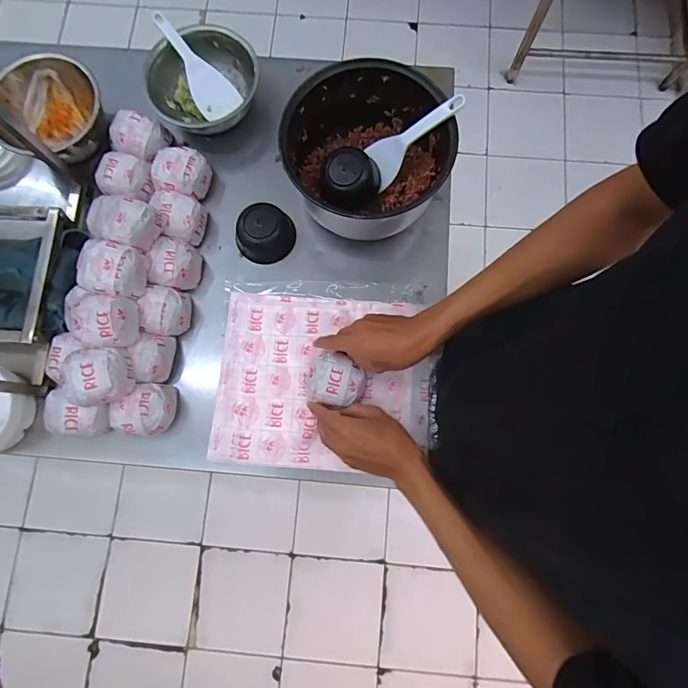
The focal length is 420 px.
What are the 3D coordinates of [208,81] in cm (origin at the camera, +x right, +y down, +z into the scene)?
(-21.4, -41.6, 66.2)

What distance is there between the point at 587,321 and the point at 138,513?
1.421 m

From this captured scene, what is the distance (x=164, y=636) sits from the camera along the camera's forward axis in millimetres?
1293

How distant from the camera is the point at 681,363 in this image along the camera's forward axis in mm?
432

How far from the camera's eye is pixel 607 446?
467 mm

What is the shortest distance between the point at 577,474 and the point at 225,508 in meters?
1.193

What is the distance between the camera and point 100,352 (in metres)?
0.542

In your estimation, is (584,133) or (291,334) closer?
(291,334)

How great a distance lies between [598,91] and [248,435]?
6.209 ft

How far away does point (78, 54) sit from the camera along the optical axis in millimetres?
725

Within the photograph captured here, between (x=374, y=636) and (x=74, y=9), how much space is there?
106.26 inches

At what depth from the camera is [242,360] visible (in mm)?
619

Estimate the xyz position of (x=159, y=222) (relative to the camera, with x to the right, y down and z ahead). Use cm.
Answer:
(-26.4, -17.4, 59.8)

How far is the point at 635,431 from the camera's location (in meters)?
0.455

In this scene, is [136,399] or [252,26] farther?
[252,26]

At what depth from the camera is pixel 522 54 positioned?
149.9 cm

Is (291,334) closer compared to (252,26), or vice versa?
(291,334)

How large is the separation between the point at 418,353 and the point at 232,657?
129.5 cm

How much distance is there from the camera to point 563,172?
61.21 inches

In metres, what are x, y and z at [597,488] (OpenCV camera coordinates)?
(0.281, 0.160, 0.463)

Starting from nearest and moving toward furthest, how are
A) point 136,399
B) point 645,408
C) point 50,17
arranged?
point 645,408
point 136,399
point 50,17

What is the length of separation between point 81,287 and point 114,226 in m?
0.095

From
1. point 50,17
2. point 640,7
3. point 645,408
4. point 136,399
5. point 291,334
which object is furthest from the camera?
point 50,17
